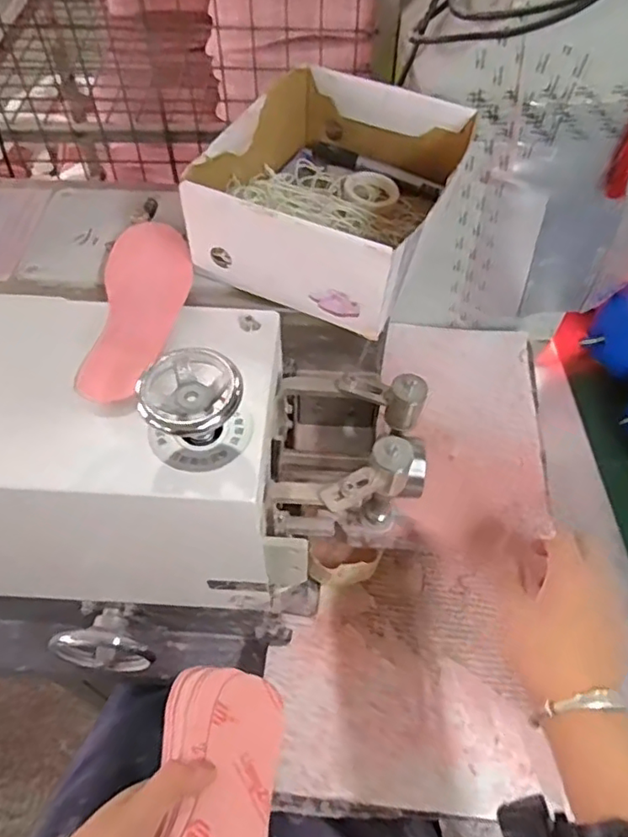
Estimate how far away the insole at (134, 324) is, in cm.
48.1
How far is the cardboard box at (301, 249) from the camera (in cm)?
51.7
